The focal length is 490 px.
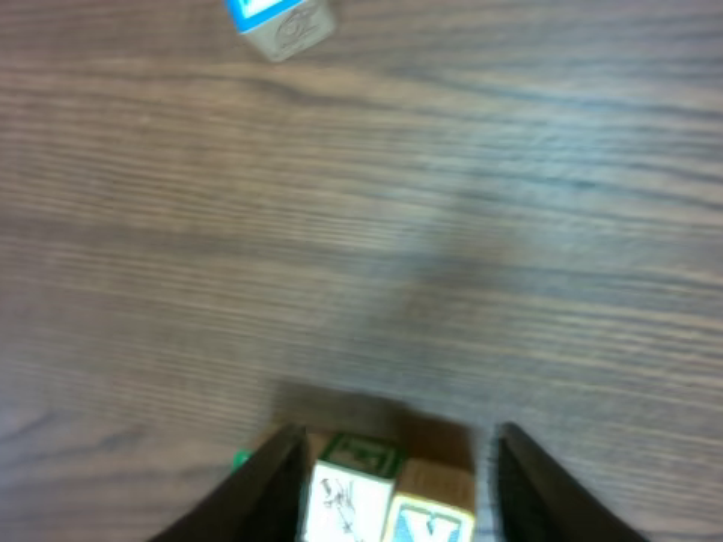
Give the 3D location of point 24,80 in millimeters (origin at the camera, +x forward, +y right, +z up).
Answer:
(233, -154, 87)

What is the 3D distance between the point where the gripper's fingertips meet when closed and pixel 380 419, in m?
0.111

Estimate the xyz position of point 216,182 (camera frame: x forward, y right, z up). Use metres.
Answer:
(0.214, -0.062, 0.038)

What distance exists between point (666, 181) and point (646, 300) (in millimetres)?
45

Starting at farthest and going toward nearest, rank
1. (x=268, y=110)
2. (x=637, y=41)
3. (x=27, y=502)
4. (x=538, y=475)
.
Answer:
1. (x=27, y=502)
2. (x=268, y=110)
3. (x=637, y=41)
4. (x=538, y=475)

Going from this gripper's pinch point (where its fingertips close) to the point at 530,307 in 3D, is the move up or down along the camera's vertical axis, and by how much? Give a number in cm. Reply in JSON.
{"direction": "up", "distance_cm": 2.0}

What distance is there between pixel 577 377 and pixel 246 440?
14.2cm

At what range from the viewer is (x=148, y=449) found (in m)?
0.230

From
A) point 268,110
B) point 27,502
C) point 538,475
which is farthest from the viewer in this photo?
point 27,502

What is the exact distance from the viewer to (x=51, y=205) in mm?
234

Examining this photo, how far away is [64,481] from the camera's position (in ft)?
0.793

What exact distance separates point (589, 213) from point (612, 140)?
2.8 centimetres

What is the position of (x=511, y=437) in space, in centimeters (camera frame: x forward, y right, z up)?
(8.2, 2.6, -2.9)

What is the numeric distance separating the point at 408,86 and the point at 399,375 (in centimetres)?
11.6

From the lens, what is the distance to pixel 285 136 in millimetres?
205

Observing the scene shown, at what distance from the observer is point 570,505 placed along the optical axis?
0.197 feet

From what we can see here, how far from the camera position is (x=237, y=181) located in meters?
0.211

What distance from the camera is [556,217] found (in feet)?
0.594

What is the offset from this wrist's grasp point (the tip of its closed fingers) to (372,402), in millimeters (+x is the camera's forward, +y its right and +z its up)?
(108, -2, -20)

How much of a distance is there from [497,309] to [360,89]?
0.339 feet

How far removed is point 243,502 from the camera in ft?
0.210

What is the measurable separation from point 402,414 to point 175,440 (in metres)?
0.105

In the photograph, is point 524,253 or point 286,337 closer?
point 524,253

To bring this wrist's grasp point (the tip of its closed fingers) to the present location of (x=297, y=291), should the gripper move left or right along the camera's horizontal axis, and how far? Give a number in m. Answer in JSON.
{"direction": "left", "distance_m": 0.033}

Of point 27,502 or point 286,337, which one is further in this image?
point 27,502

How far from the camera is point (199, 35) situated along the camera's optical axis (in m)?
0.212

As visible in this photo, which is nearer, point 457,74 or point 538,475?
point 538,475
